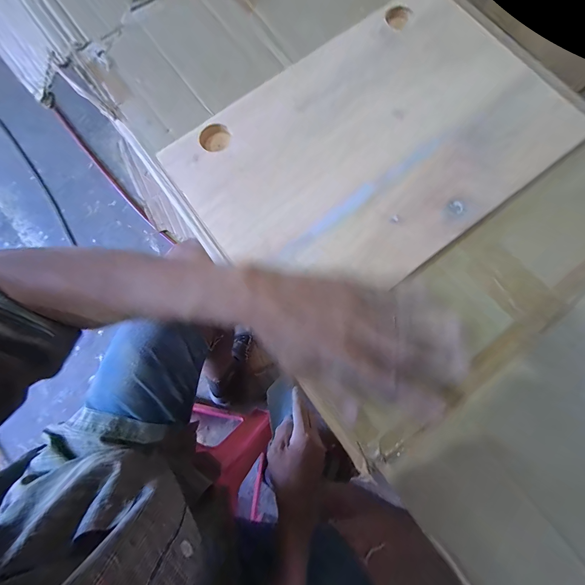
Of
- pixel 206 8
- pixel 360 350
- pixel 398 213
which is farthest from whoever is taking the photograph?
pixel 206 8

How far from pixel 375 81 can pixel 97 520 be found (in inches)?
19.16

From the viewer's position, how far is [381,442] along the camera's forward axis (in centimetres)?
25.4

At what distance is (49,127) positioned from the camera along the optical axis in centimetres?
94.2

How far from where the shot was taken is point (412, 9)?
1.046 ft

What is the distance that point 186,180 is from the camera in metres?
0.29

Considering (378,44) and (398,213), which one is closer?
(398,213)

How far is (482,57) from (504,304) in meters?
0.27

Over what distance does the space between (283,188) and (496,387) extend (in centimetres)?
27.9

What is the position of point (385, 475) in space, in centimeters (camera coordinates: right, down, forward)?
(8.5, 16.5, 25.5)

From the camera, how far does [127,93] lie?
1.088ft

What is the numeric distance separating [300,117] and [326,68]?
0.217 ft

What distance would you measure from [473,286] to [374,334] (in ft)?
0.48

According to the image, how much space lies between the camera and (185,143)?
0.30 m

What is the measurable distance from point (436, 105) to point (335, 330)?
0.906 feet

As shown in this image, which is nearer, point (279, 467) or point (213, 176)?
point (213, 176)

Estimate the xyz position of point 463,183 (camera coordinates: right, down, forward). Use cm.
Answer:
(17.4, -11.1, 27.3)

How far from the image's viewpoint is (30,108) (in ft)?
3.16

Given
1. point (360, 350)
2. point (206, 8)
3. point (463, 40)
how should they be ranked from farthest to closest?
point (206, 8) → point (463, 40) → point (360, 350)

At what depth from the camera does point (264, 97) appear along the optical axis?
0.30m

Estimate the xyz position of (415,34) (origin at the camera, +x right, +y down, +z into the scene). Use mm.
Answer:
(143, -299, 311)

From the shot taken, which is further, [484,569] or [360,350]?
[484,569]

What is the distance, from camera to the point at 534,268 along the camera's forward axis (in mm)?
271
